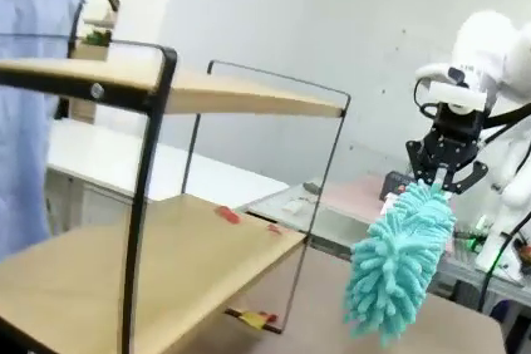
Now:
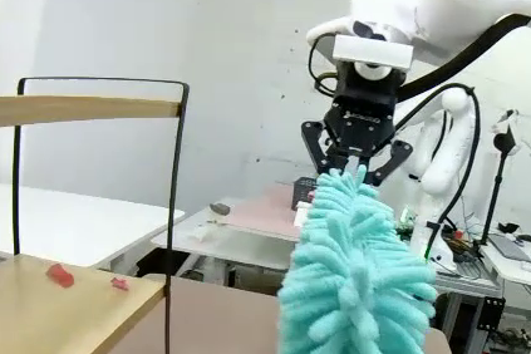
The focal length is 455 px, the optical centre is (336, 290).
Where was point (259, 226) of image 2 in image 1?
[349, 209]
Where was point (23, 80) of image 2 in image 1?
[211, 64]
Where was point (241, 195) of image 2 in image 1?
[333, 178]
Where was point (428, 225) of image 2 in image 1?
[502, 235]
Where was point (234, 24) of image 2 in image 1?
[345, 16]
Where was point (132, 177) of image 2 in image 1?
[232, 144]
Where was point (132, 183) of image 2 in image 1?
[231, 150]
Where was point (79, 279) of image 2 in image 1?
[243, 220]
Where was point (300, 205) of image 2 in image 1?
[389, 196]
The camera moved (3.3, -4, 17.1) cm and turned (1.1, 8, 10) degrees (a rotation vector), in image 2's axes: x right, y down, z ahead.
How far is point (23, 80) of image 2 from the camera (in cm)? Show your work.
Same point in image 1: (211, 64)
Lens distortion: too large to triangulate
Depth by eye ~ 35.2 cm
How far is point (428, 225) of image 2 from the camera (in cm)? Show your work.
Same point in image 1: (502, 235)
Lens distortion: too large to triangulate
Depth by eye ~ 175.6 cm
